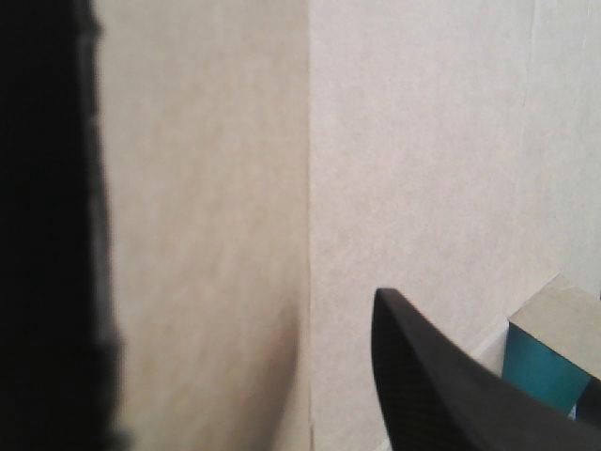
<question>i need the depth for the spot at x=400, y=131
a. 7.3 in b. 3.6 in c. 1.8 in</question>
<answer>a</answer>
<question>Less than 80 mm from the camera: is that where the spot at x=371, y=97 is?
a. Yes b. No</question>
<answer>b</answer>
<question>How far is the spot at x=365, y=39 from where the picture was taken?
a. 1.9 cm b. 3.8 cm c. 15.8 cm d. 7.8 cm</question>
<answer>c</answer>
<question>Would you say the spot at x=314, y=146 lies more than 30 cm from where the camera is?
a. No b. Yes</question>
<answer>a</answer>
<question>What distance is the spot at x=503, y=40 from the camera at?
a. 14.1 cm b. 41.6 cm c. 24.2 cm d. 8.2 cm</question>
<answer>c</answer>
